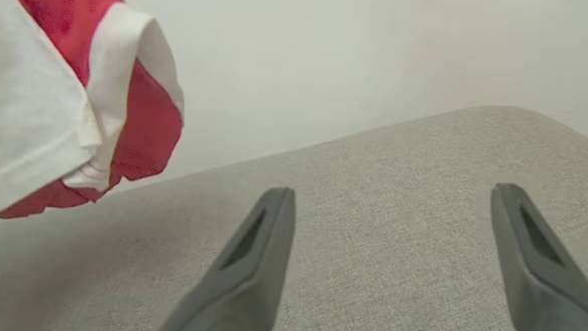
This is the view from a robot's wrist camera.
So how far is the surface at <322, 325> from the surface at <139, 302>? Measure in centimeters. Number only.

11.5

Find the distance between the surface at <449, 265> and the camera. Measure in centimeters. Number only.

28.0

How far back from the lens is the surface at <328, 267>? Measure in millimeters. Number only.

303

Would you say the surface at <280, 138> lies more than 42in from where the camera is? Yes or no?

No.

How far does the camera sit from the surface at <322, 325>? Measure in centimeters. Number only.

26.2

